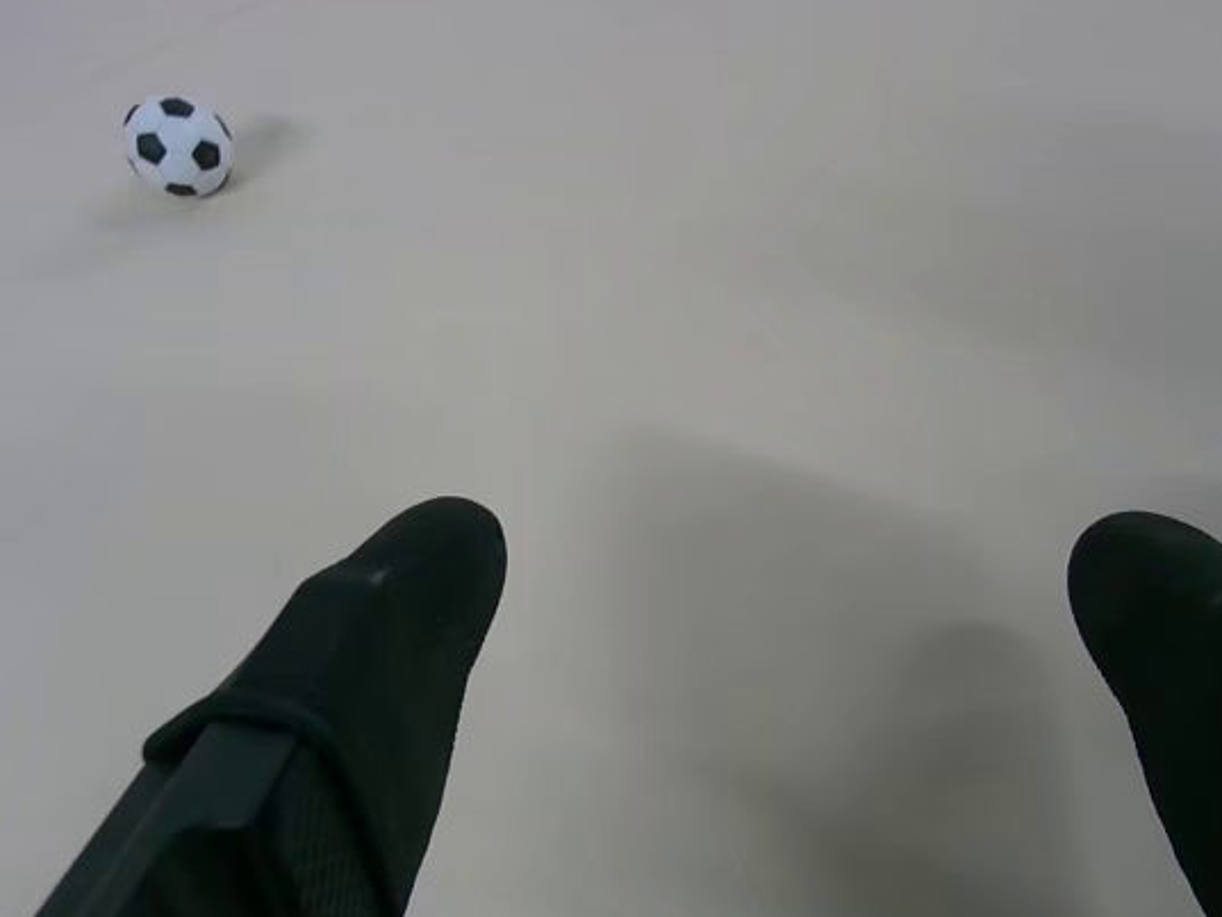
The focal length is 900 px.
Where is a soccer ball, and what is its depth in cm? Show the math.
Position in the image: (178, 142)
Endpoints: (129, 152), (233, 141)
Size in the image = √((233 - 129)² + (152 - 141)²) = 105 px
True size ≈ 2.5 cm
Distance from the camera = focal length × true size / size in the image = 900 × 2.5 / 105 = 21.4 cm
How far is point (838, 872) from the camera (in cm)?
10.3
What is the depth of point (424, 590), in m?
0.082
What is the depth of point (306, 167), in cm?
23.1
